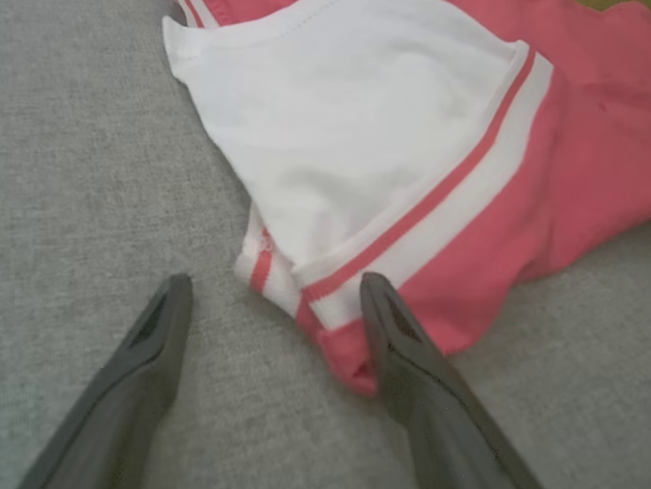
Looking through the camera, the point at (358, 155) is about 4.9in away.
Of the point at (26, 179) and the point at (321, 140), the more distant from the viewpoint is the point at (321, 140).
Along the camera's viewing axis, the point at (427, 66) is 5.9in out.
Looking through the camera, the point at (336, 402) is about 3.6in away.
The estimated depth of the point at (227, 83) from the camera is 5.7in.
The 3D distance between the point at (427, 66) and the point at (336, 402) comes to 4.5in.
Looking through the camera, the point at (331, 115) is about 5.4in away.
